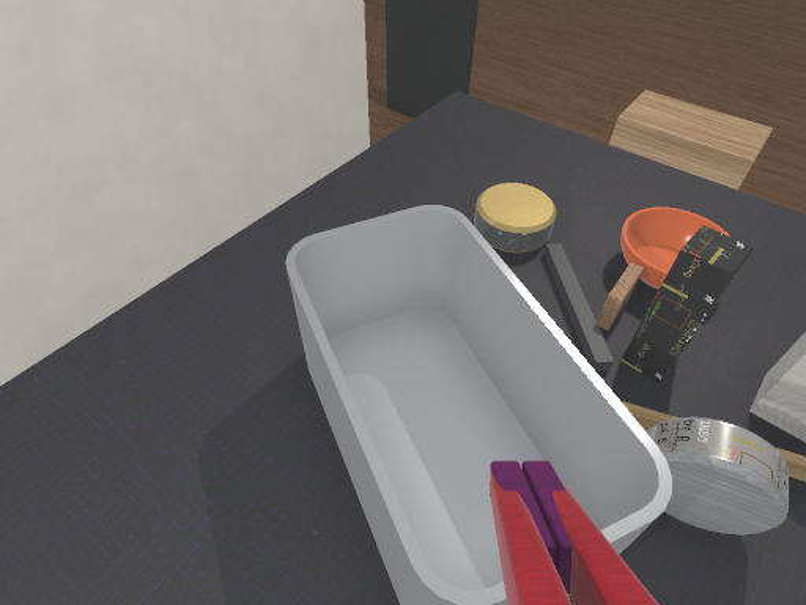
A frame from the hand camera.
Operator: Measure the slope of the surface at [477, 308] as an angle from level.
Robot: 90 deg
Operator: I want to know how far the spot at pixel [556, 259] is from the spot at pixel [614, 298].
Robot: 3 in
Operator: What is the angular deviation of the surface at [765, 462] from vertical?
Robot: 68 deg
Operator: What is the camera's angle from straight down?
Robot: 42 deg
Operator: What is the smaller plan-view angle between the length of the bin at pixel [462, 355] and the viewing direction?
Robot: 25 deg
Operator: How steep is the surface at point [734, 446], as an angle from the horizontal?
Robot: 4 deg
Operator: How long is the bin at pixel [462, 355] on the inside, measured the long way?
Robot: 10 in
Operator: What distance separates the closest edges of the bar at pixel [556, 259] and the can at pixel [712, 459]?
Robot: 3 in
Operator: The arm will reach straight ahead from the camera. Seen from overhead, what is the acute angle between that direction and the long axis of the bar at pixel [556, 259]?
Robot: 6 deg
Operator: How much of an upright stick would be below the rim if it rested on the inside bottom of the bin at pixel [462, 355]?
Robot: 4 in
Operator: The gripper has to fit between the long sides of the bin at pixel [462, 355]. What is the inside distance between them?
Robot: 5 in
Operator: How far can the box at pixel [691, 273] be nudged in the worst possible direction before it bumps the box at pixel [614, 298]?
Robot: 1 in
